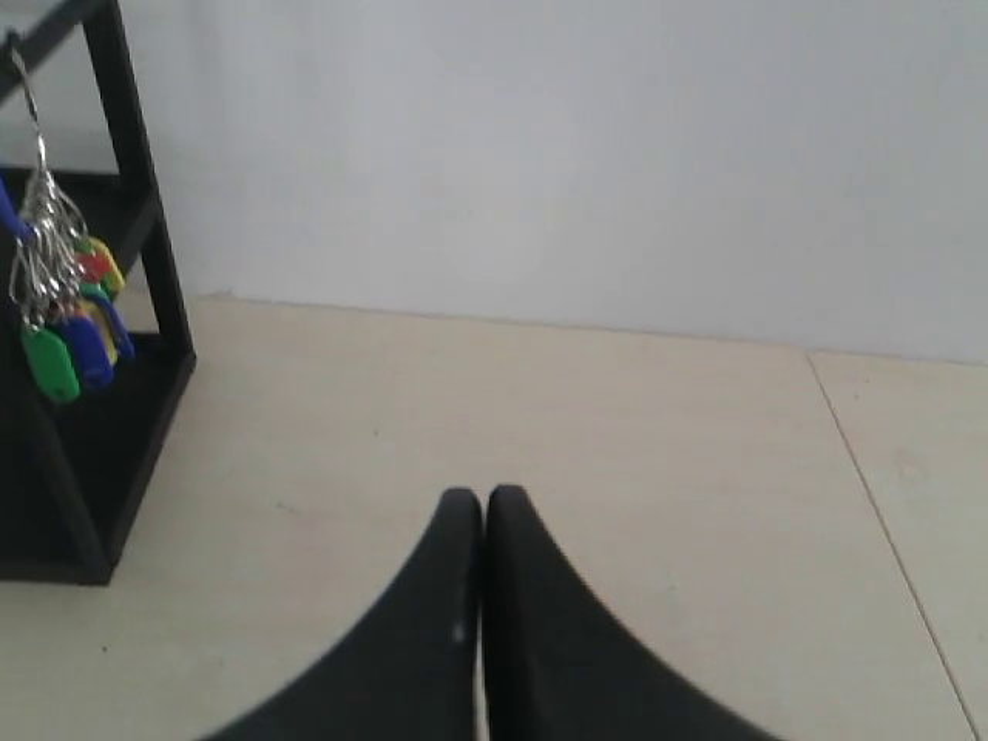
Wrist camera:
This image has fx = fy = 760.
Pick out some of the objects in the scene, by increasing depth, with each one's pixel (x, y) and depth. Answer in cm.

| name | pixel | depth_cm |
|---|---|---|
| colorful key tag | [48, 357] | 39.4 |
| colorful key tag | [82, 337] | 40.2 |
| colorful key tag | [90, 307] | 41.1 |
| colorful key tag | [115, 323] | 42.5 |
| colorful key tag | [96, 267] | 43.3 |
| colorful key tag | [113, 281] | 45.4 |
| black shelf rack | [62, 419] | 61.5 |

